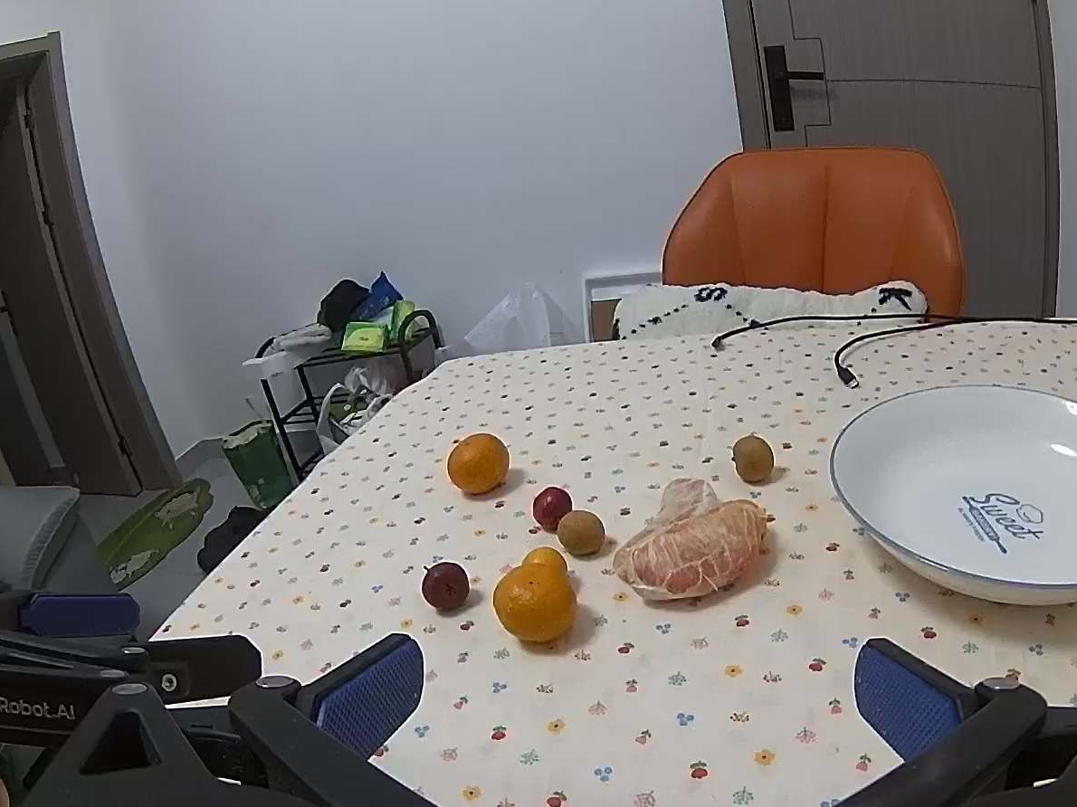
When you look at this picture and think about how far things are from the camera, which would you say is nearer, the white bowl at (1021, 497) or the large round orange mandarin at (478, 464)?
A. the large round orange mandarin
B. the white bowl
B
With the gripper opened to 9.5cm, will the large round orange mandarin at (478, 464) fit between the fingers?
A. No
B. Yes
B
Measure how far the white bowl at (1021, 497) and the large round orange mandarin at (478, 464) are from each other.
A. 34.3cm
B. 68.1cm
A
